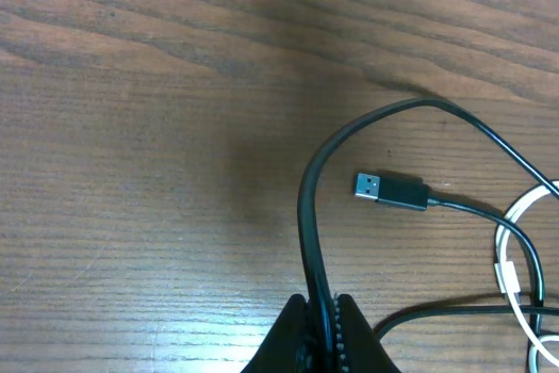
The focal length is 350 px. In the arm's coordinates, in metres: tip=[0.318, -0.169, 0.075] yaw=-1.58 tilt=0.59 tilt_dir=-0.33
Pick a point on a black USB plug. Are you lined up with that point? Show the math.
Black USB plug: pixel (400, 193)
Where the gripper would land: (287, 273)
Offset right in the picture ≈ 0.060 m
Offset up in the picture ≈ 0.043 m
Picture right, in the arm's axes = (cos(yaw), sin(yaw)) = (cos(-1.58), sin(-1.58)) = (-0.009, -1.000)
Picture up, in the arm's axes = (-sin(yaw), cos(yaw)) = (1.000, -0.009)
Move = offset right × picture right + offset up × picture up = 0.060 × (-0.009, -1.000) + 0.043 × (1.000, -0.009) = (0.042, -0.060) m
New position = tip + move = (0.318, -0.169) + (0.042, -0.060) = (0.360, -0.229) m
Distance to move = √(0.042² + (-0.060)²) = 0.073 m
Lined up (within 0.02 m)? 0.073 ≥ 0.02, so no
